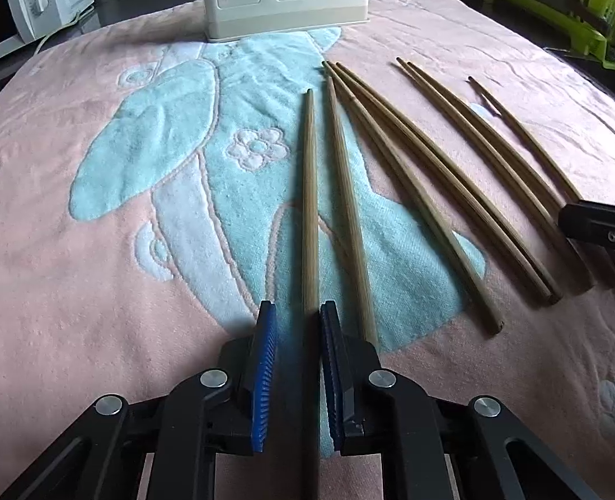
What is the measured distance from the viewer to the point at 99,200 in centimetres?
16.8

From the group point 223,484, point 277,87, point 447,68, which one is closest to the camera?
point 223,484

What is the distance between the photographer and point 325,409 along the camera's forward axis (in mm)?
112

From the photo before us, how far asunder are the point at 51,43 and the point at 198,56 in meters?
0.487

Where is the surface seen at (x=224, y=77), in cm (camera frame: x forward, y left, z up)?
(24.9, 6.8, 13.9)

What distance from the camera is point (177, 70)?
265 millimetres

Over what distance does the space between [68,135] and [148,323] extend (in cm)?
18.7

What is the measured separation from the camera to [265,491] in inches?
3.67

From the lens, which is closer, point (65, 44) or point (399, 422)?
point (399, 422)

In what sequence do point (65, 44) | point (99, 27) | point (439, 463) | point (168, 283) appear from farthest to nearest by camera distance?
point (99, 27)
point (65, 44)
point (168, 283)
point (439, 463)

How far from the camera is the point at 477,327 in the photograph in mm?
127

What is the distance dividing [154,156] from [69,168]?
67 mm

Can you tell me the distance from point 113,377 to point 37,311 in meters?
0.058

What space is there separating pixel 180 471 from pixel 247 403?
26mm

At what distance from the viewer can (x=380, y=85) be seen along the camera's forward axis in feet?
0.789

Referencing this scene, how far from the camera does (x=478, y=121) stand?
8.16 inches

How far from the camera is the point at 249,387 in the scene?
0.079 m

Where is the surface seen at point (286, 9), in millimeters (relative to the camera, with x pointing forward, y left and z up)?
(299, 21, 251)

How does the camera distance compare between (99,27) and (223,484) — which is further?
(99,27)

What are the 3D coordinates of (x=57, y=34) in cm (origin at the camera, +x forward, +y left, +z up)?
(49.0, 54.3, 45.4)

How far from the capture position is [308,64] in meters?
0.263

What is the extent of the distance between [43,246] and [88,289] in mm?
49
